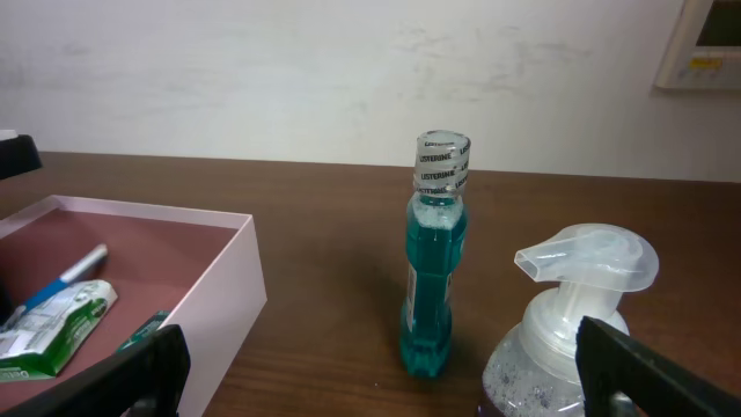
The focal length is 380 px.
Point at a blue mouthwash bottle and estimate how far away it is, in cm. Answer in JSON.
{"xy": [435, 209], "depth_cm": 21.7}
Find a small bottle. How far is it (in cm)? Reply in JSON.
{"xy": [598, 258], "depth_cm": 13.8}
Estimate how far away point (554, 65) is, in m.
0.517
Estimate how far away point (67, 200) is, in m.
0.330
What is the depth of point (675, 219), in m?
0.482
